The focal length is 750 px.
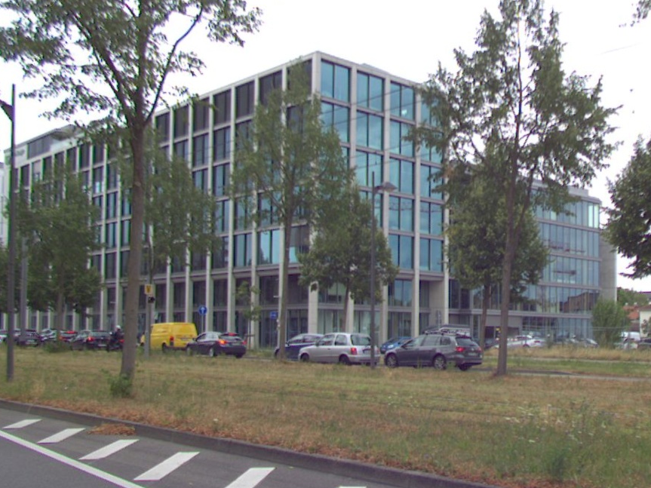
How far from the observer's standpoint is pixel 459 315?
248ft

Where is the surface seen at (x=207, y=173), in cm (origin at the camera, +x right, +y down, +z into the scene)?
(-1129, -667, 7661)

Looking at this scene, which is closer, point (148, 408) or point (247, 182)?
point (148, 408)

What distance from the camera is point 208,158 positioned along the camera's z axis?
76856mm

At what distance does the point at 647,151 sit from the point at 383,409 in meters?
20.9

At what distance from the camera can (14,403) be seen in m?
13.4

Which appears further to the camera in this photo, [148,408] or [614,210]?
[614,210]

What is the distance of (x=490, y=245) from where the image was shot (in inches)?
1362

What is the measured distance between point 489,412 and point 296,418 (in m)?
3.16

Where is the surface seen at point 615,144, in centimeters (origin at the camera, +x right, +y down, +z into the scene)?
(835, -280, 2115)

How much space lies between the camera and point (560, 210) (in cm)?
2038

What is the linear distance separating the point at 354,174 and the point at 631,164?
10.8m

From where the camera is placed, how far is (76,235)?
4171cm

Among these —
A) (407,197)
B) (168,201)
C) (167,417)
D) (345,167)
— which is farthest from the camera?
(407,197)

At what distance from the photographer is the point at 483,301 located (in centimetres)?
3578

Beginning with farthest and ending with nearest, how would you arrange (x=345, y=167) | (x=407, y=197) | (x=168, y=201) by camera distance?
(x=407, y=197), (x=168, y=201), (x=345, y=167)

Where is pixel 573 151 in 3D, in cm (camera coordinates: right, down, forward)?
(743, -268, 2205)

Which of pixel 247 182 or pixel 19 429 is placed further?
pixel 247 182

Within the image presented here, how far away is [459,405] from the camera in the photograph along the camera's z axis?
41.5 feet

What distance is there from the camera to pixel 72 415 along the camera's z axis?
1147cm

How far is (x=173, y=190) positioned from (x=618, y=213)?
64.6 feet

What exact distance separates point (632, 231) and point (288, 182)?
13503mm

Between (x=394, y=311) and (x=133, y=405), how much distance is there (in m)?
59.4
